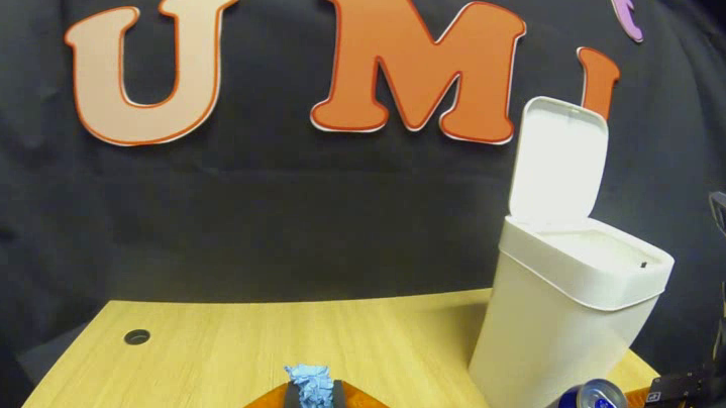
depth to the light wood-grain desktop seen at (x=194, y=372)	15.0 inches
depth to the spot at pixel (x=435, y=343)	20.5 inches
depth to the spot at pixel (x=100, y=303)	18.7 inches
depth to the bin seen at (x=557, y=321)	11.4 inches
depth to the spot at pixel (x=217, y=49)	15.8 inches
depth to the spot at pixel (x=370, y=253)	23.1 inches
